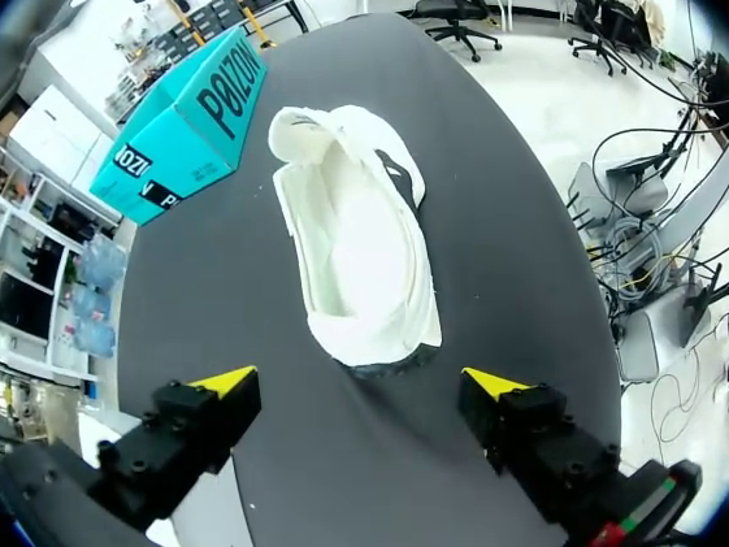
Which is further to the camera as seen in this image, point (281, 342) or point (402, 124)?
point (402, 124)

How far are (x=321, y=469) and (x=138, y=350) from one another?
13.67 inches

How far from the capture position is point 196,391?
0.067m

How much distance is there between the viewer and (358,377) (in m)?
0.227

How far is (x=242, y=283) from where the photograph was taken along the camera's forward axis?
295 mm

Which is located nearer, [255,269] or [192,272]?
[255,269]

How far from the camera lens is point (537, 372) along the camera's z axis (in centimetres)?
18.7

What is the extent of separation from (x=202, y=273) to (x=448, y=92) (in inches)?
17.09

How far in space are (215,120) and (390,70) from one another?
304mm

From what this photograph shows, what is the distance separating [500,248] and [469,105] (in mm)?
221

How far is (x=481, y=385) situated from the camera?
84 mm

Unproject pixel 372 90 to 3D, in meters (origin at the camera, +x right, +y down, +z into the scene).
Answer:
(0.015, -0.293, 0.368)

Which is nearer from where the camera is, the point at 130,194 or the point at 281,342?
the point at 281,342

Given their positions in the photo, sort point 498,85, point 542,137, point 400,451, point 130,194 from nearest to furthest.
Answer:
point 400,451
point 130,194
point 542,137
point 498,85

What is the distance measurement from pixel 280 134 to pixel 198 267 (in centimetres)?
26.3

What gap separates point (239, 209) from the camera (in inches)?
13.43

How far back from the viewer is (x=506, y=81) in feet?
4.403

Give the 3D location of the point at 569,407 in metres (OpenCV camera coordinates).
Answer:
(0.179, 0.114, 0.166)

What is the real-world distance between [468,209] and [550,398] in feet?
0.728

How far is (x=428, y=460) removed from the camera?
0.608 feet

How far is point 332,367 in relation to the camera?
236 millimetres

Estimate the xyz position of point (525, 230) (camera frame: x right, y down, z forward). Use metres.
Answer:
(0.157, -0.042, 0.231)

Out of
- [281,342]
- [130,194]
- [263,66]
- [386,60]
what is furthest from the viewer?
[263,66]
